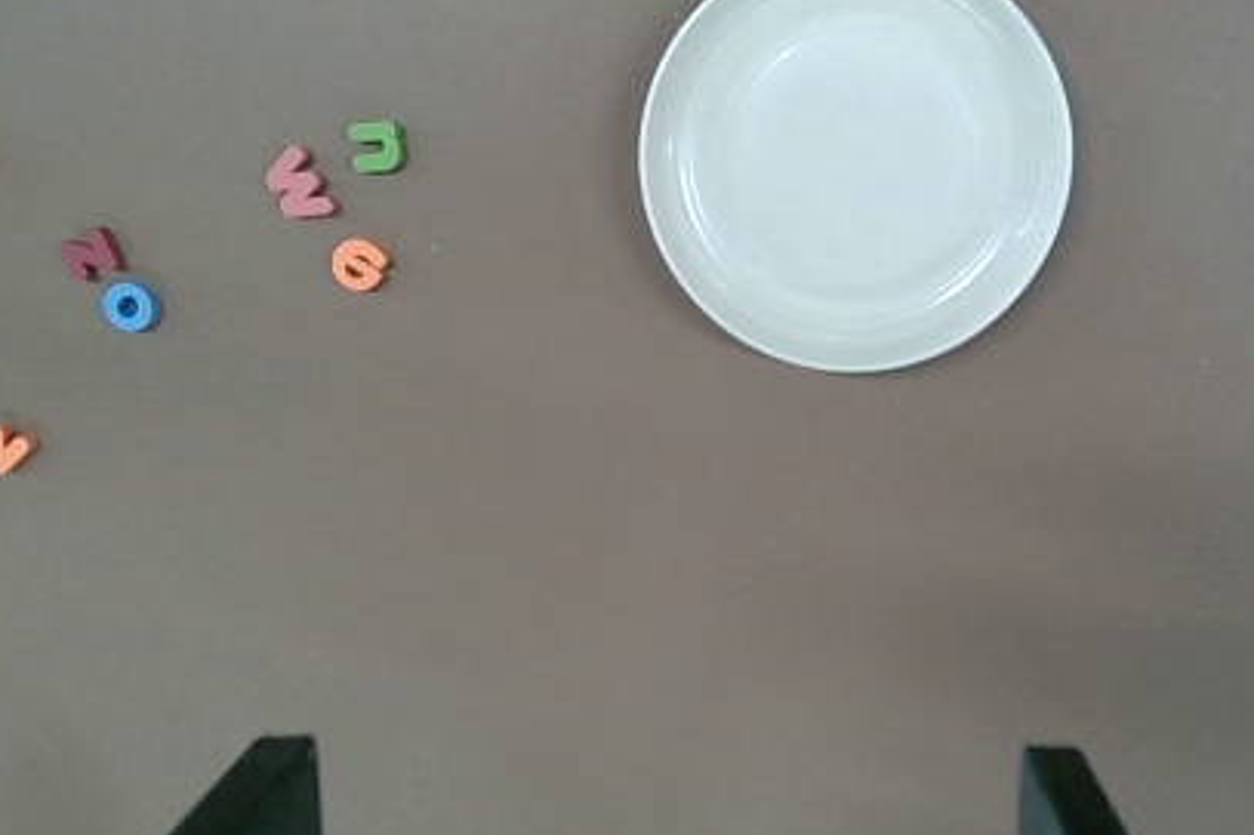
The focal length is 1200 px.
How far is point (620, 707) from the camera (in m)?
0.638
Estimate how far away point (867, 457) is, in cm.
60.3
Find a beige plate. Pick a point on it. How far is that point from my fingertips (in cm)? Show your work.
Where the fingertips would meet: at (681, 771), depth ≈ 16.4 cm
Beige plate: at (858, 152), depth ≈ 56.6 cm
Forward = object depth − fingertip depth = 56.6 − 16.4 = 40.2 cm
Right of the fingertips ≈ 5.7 cm
Down from the fingertips ≈ -14.7 cm
Distance = √(forward² + right² + down²) = √(40.2² + 5.7² + (-14.7)²) = 43.2 cm
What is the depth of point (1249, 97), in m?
0.559
